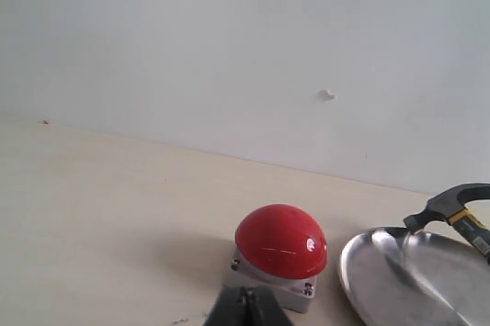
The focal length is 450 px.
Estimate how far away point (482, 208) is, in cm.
71.5
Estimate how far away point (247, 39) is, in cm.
58.3
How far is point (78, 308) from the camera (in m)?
0.36
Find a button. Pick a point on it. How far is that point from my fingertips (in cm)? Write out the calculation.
Where the fingertips would meet: at (247, 320), depth ≈ 12.0 cm
Button: at (279, 242), depth ≈ 35.9 cm
Forward = object depth - fingertip depth = 35.9 - 12.0 = 23.9 cm
Right of the fingertips ≈ 2.9 cm
Down from the fingertips ≈ 0.2 cm
Total distance = √(forward² + right² + down²) = √(23.9² + 2.9² + 0.2²) = 24.1 cm
